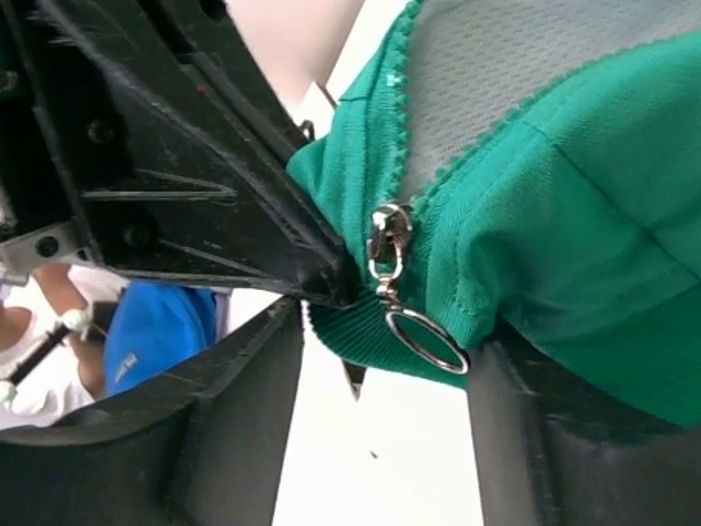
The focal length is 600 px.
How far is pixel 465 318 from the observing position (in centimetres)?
11.6

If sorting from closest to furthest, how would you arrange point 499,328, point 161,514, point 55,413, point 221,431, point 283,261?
1. point 161,514
2. point 221,431
3. point 499,328
4. point 283,261
5. point 55,413

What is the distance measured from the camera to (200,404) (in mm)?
84

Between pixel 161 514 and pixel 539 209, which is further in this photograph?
pixel 539 209

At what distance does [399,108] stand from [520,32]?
1.10 inches

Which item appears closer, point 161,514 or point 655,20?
point 161,514

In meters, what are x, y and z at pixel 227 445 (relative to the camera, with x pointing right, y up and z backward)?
(-0.018, -0.027, -0.093)

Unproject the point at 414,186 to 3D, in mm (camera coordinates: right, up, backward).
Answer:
(13, 16, -124)

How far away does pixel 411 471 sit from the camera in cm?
42.4

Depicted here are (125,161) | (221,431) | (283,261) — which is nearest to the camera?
(221,431)

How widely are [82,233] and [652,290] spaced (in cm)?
14.9

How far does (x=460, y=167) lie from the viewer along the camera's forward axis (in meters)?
0.118

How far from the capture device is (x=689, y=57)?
97mm

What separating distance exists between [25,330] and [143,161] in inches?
58.03

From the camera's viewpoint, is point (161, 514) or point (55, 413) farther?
point (55, 413)

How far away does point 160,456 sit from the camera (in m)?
0.069

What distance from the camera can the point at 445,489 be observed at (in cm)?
38.8

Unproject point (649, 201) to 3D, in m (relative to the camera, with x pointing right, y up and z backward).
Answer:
(0.058, 0.012, -0.111)

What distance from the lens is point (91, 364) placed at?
1413 mm

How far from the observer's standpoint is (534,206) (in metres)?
0.108

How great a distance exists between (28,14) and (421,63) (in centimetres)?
10.0

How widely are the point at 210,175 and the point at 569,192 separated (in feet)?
0.278

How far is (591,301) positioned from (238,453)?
7.5 centimetres
